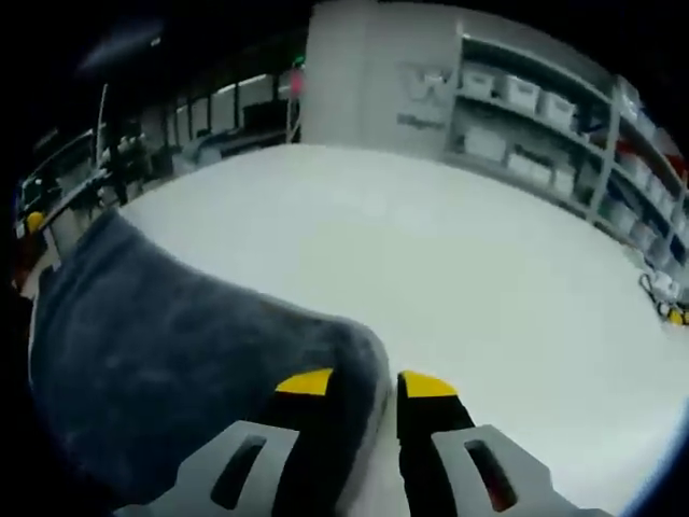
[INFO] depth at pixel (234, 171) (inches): 19.8
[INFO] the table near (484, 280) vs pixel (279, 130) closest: table near (484, 280)
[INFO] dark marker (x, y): Dark marker not found
